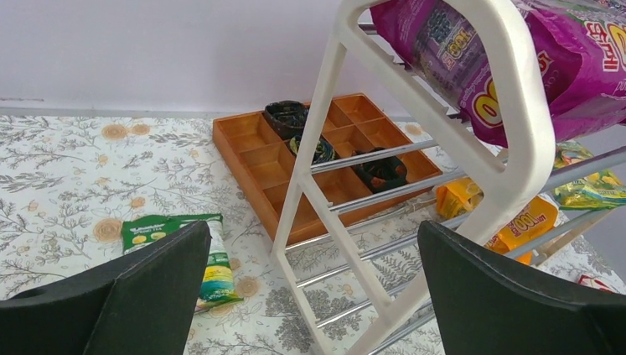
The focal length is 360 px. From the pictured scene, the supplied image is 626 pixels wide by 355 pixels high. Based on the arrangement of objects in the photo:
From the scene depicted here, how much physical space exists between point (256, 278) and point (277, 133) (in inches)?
10.12

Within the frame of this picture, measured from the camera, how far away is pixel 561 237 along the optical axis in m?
0.578

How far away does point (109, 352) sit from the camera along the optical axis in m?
0.078

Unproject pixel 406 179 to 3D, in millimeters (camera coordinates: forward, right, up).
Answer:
(663, 173, -3)

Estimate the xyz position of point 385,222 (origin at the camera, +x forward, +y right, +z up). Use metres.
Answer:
(0.619, 0.126, -0.078)

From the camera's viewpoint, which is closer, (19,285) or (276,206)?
(19,285)

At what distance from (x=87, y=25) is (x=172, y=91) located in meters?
0.163

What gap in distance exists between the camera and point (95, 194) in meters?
0.527

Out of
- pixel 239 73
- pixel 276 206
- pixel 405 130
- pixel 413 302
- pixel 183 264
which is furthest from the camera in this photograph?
pixel 405 130

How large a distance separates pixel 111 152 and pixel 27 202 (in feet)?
0.439

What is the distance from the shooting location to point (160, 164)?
23.29 inches

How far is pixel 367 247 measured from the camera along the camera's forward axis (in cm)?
57.4

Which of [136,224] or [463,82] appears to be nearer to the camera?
[463,82]

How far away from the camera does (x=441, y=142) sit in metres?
0.206

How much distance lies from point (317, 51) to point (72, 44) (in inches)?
16.03

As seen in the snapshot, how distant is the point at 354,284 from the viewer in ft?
1.718

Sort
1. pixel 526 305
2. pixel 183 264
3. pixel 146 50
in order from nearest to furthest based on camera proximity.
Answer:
pixel 526 305, pixel 183 264, pixel 146 50

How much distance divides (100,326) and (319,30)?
0.665 metres

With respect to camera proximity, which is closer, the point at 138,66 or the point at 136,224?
the point at 136,224

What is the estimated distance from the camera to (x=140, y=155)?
1.950ft

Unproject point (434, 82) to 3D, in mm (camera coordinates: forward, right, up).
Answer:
(223, 76, 59)

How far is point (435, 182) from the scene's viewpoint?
0.432m

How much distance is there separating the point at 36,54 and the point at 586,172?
0.719 metres
